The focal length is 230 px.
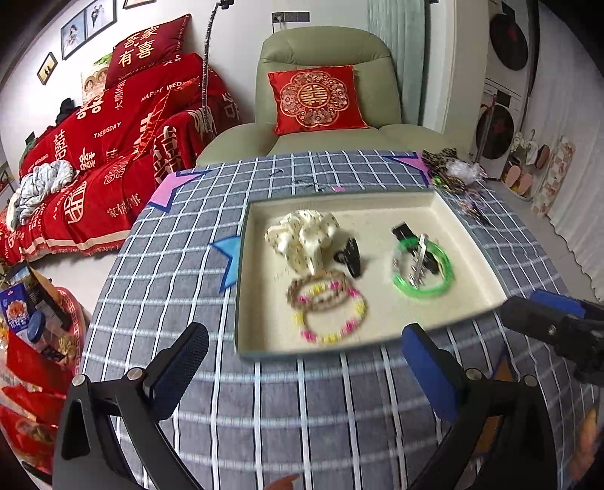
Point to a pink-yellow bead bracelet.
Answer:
(332, 320)

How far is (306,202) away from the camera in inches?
12.55

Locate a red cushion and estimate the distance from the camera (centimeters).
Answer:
(317, 98), 85.7 centimeters

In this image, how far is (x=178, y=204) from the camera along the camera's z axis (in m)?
0.379

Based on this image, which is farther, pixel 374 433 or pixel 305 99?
pixel 305 99

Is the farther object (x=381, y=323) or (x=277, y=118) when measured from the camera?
(x=277, y=118)

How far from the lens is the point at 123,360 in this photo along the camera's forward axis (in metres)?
0.187

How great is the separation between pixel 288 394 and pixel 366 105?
1207mm

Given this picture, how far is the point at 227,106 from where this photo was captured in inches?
47.35

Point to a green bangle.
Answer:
(422,267)

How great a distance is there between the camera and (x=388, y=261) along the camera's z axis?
266 millimetres

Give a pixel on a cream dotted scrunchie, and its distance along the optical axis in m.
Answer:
(305, 237), 0.245 m

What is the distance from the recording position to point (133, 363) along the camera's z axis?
18.6 cm

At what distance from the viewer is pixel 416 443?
13.4cm

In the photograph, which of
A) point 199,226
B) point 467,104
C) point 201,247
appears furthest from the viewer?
point 467,104

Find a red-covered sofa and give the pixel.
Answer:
(94, 158)

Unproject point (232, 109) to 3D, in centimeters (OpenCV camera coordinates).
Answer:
(-47.1, -96.6, 124.2)

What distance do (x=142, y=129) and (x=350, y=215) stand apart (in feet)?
4.976

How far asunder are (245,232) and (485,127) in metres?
1.716

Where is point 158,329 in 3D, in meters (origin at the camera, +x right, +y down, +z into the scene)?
(-0.165, 0.081, 0.217)

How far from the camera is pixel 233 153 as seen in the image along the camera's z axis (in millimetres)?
676

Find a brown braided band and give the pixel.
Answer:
(313, 290)

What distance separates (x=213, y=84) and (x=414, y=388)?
1.675 m
